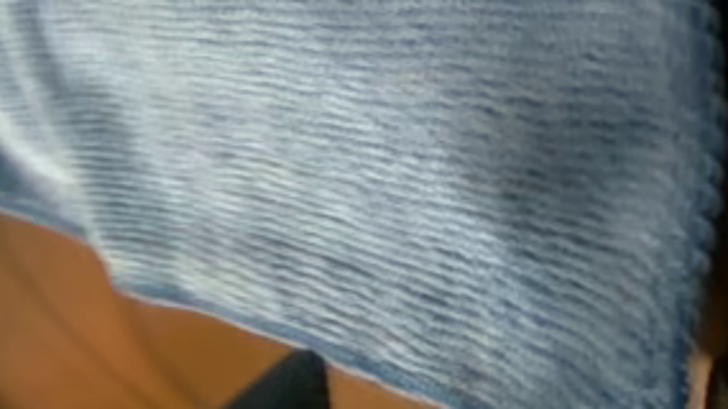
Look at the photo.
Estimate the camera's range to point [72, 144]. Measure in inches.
7.1 inches
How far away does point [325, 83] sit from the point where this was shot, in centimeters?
11.5 centimeters
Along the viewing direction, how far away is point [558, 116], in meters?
0.087 meters
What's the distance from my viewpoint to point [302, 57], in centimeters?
11.6 centimeters
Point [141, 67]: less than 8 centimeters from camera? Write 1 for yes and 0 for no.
0
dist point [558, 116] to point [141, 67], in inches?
3.5 inches
